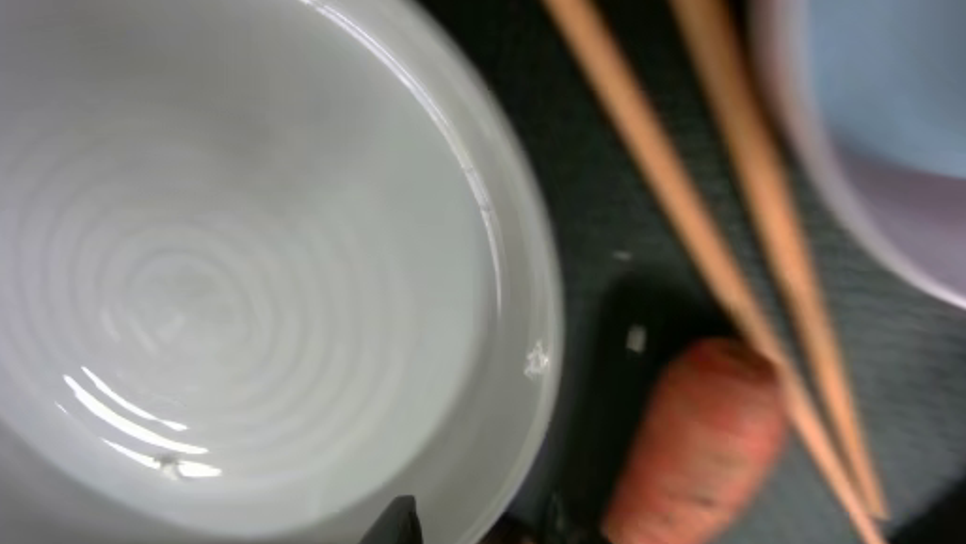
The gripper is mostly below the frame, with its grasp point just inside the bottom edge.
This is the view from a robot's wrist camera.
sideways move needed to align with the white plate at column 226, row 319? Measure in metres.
0.068 to the left
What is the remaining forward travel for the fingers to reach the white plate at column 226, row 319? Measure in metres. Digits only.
0.072
